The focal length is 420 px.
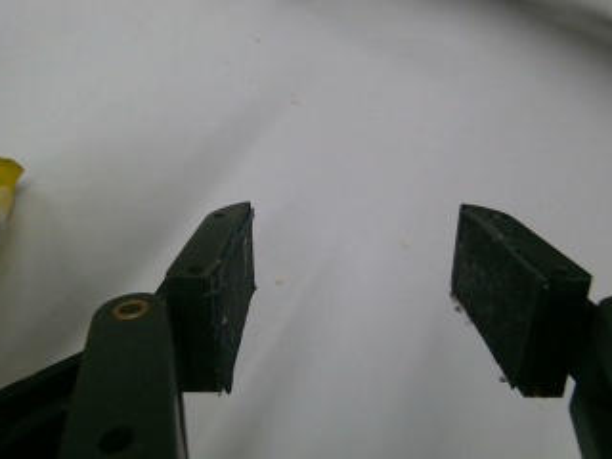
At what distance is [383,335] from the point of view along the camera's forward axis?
0.557ft

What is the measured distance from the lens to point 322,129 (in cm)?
21.6

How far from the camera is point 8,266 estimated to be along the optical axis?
6.17 inches

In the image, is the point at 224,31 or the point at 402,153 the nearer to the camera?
the point at 402,153

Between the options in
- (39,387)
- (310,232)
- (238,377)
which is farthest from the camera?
(310,232)

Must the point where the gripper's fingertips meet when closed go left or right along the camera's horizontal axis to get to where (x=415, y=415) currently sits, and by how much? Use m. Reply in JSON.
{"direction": "right", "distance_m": 0.030}

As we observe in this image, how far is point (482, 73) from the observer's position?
26.1cm

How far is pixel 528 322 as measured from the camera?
0.245 feet

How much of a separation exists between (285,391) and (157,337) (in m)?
0.100

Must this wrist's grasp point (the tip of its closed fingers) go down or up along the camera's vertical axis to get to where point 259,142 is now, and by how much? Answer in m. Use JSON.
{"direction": "up", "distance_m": 0.049}

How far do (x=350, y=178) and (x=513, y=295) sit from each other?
0.131m

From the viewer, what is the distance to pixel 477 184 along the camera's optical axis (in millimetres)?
217

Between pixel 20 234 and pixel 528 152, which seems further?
pixel 528 152

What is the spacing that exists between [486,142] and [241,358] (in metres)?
0.178

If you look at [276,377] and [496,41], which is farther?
[496,41]

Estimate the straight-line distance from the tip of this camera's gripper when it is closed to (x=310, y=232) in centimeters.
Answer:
7.5

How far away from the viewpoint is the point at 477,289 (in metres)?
0.094

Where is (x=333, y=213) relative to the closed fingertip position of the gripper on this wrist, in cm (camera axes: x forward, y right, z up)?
(8.1, 0.1, 1.4)

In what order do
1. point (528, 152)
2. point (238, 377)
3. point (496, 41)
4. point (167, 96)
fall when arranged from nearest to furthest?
point (238, 377) → point (167, 96) → point (528, 152) → point (496, 41)

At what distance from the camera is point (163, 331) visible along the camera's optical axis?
0.066m

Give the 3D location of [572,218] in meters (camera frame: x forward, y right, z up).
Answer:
(0.218, 0.143, 0.006)

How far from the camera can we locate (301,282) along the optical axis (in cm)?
17.4

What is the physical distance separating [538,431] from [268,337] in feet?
0.373

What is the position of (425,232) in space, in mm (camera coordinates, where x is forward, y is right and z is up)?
(197, 57, -1)

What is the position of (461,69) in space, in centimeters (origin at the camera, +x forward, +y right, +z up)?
(26.0, 9.9, 10.1)

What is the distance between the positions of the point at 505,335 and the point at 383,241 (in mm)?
109

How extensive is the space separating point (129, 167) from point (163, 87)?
0.052 meters
